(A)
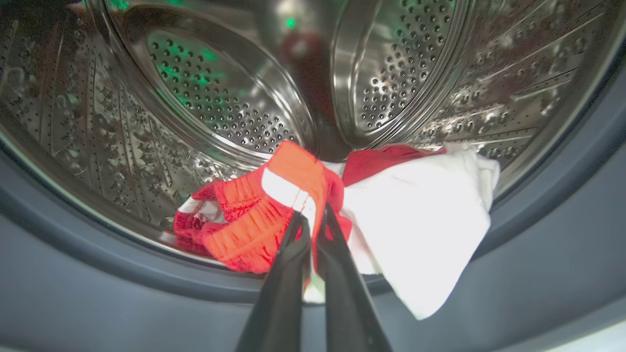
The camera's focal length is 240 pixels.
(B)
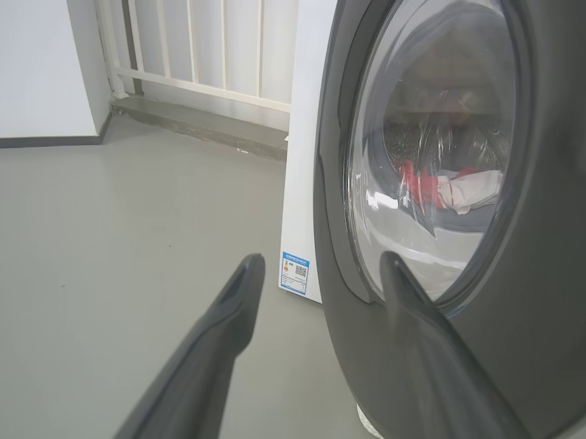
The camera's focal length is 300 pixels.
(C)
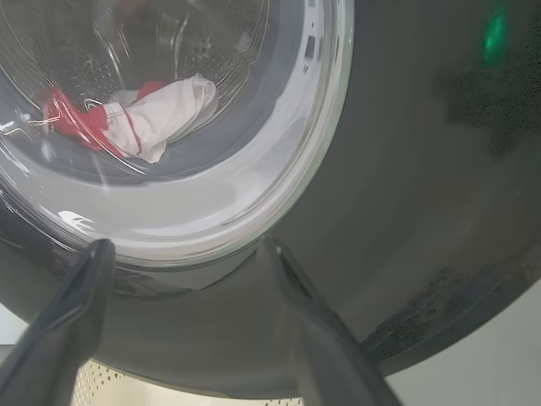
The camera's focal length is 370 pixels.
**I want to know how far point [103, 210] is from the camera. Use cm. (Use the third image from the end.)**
18.4 centimetres.

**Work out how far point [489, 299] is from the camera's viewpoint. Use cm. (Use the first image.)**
13.2 centimetres.

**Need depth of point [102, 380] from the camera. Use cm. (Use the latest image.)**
50.2 centimetres.

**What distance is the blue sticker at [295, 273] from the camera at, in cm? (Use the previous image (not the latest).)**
71.9 centimetres.

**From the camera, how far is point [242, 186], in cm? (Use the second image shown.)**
125.0 centimetres.

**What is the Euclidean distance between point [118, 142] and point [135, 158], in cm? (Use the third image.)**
2.8 centimetres.

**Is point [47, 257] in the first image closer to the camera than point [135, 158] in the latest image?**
Yes.

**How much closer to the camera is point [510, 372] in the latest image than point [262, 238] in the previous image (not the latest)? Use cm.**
22.8 centimetres.

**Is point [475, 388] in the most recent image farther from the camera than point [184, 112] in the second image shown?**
No.

